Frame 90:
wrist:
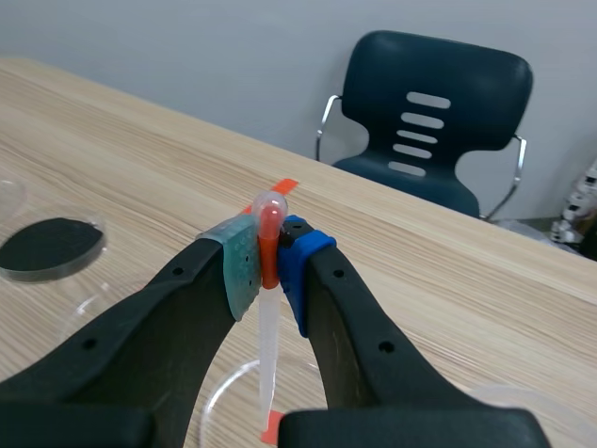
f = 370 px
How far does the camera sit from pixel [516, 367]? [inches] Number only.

10.8

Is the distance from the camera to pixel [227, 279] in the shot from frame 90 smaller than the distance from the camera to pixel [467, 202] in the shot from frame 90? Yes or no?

yes

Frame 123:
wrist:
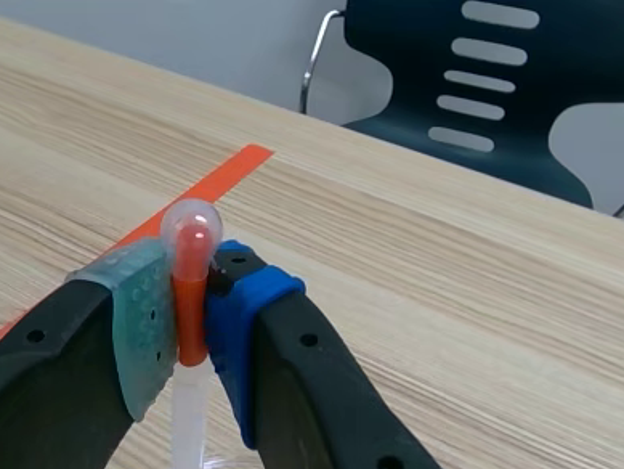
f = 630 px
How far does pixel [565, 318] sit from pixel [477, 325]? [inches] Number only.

1.9

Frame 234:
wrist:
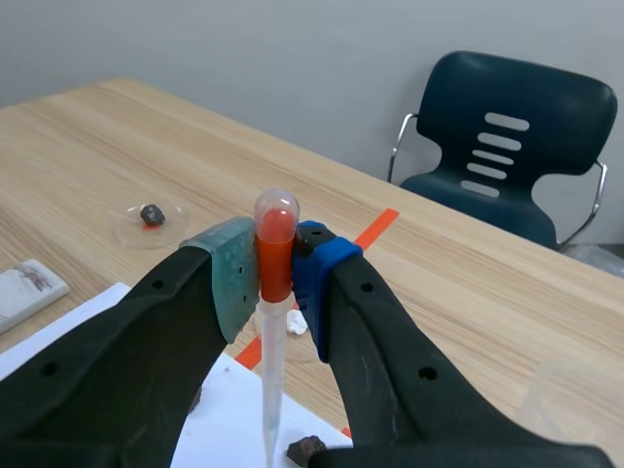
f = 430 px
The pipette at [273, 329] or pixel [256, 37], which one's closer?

pipette at [273, 329]

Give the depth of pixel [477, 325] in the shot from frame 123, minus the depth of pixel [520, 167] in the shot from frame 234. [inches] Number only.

-32.9

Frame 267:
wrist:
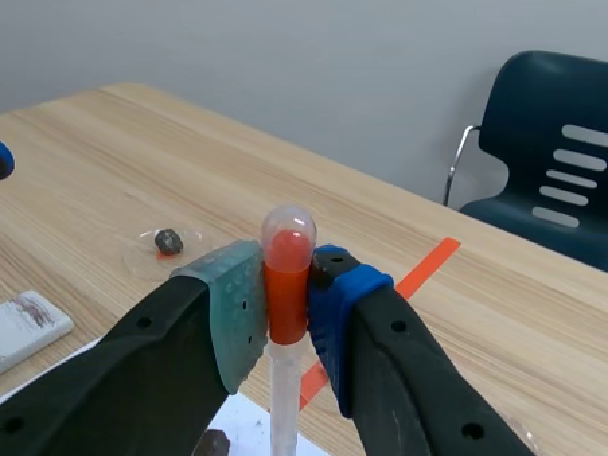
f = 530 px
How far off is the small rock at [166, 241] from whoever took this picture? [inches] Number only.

21.9

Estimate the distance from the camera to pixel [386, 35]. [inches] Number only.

43.9

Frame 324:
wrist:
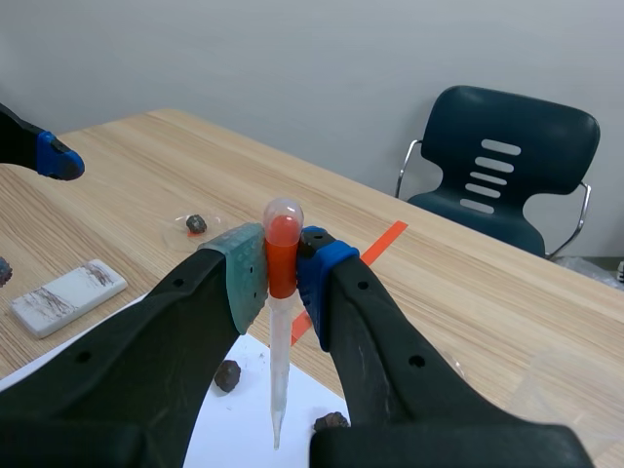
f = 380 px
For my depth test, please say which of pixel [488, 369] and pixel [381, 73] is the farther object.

pixel [381, 73]

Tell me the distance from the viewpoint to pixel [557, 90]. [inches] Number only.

44.6

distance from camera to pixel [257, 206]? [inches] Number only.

24.7

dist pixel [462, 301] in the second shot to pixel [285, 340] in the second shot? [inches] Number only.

10.1

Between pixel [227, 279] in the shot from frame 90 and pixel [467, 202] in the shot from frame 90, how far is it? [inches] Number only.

40.2

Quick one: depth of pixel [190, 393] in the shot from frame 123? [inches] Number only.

4.8

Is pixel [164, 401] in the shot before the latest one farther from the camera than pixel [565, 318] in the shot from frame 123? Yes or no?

no

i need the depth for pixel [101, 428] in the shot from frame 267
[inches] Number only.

2.7

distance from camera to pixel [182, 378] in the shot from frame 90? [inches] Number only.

3.2

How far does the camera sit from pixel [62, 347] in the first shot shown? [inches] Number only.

2.4

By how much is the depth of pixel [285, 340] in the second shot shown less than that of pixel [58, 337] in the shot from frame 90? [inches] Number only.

6.7

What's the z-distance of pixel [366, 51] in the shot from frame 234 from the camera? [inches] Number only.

43.4

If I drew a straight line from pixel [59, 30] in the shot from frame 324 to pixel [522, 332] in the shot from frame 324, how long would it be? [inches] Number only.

46.4

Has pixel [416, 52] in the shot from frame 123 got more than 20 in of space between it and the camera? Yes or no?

yes

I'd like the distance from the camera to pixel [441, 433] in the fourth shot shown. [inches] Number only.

2.4

